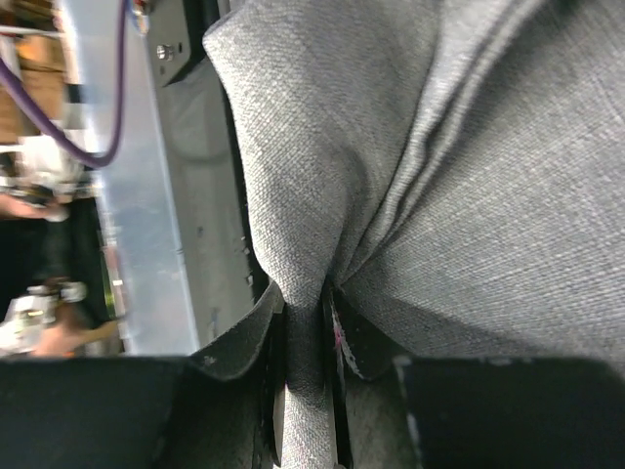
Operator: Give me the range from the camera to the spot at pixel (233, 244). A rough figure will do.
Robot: 23cm
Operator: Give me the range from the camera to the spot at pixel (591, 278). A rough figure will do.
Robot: 8cm
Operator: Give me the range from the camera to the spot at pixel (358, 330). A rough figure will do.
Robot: 9cm
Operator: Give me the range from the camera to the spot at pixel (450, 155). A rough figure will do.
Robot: 10cm
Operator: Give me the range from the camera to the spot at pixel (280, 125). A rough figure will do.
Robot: 10cm
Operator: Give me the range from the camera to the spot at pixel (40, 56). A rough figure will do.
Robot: 264cm
